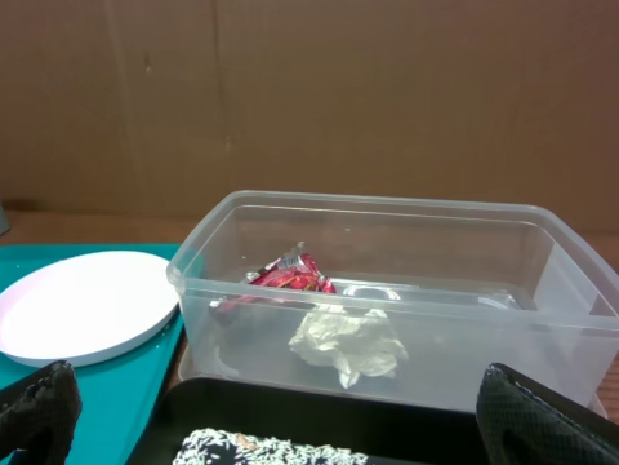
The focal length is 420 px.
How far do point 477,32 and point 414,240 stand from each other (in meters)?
0.27

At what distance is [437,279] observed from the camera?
46.1 cm

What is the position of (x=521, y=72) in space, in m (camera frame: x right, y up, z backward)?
(0.256, 0.194, -0.526)

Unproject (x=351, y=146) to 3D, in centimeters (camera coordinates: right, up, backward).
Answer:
(5.6, 11.8, -58.2)

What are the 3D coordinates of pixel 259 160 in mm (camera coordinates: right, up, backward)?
(-73, 103, -601)

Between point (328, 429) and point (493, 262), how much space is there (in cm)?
25.7

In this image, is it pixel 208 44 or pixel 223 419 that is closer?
pixel 223 419

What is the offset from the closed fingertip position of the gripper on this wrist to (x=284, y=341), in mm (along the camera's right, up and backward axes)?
(-11, -45, -212)

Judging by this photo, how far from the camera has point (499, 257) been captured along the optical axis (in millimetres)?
434

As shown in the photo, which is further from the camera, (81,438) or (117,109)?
(117,109)

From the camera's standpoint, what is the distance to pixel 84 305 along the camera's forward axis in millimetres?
414

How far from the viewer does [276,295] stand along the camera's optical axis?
0.28 m

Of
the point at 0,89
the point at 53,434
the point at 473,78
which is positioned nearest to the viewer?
the point at 53,434

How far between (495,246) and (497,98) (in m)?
0.22

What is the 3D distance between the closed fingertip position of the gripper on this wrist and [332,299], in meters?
0.18

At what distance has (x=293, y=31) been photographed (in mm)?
522

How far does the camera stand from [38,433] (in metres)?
0.08

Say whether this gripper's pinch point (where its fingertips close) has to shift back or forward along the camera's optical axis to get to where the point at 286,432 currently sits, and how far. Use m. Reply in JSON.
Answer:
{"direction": "forward", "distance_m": 0.189}

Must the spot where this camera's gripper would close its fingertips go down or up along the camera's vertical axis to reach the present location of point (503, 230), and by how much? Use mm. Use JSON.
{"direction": "up", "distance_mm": 36}

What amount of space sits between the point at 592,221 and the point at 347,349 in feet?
1.57

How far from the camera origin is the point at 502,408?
0.09m

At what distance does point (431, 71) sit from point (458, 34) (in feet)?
0.16

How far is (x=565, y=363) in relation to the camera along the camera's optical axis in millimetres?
279

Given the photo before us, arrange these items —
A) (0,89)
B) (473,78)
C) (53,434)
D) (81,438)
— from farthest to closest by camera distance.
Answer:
(0,89) → (473,78) → (81,438) → (53,434)

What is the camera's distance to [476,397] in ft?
1.00

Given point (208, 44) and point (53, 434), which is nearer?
point (53, 434)

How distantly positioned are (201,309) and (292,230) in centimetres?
17.4
